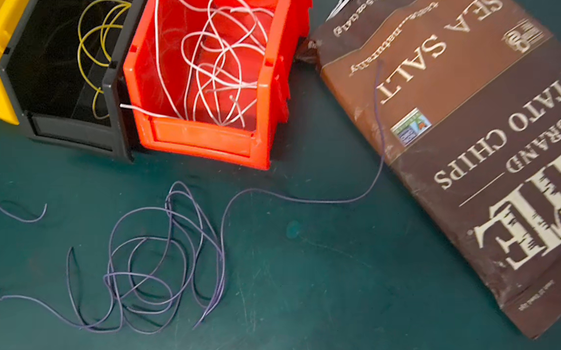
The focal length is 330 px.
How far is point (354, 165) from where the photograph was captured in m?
0.299

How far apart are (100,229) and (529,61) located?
39.3 centimetres

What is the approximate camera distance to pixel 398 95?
29.1 centimetres

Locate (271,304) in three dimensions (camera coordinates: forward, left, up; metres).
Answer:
(0.263, 0.007, -0.100)

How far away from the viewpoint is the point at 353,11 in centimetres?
33.5

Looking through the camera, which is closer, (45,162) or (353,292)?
(353,292)

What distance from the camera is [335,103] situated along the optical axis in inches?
12.76

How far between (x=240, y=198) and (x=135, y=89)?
4.80 inches

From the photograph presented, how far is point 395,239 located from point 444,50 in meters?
0.153

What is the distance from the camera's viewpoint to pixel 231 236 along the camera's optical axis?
11.38 inches

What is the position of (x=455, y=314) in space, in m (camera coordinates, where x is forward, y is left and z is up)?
(0.245, -0.130, -0.098)

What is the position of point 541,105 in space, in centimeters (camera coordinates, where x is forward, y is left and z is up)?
(26.7, -19.6, 4.7)

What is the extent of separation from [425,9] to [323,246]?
21.6cm

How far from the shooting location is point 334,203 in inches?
11.36

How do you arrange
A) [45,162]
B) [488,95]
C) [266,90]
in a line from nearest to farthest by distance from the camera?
[266,90]
[488,95]
[45,162]

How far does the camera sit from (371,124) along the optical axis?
28.9 cm

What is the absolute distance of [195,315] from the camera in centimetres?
26.7

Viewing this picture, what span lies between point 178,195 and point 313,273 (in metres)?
0.143

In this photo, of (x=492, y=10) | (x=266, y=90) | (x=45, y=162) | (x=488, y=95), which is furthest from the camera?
(x=45, y=162)

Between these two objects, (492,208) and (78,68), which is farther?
(78,68)

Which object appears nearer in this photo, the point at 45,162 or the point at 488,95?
the point at 488,95

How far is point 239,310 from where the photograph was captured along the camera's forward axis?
26.5 cm

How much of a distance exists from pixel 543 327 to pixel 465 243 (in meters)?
0.071
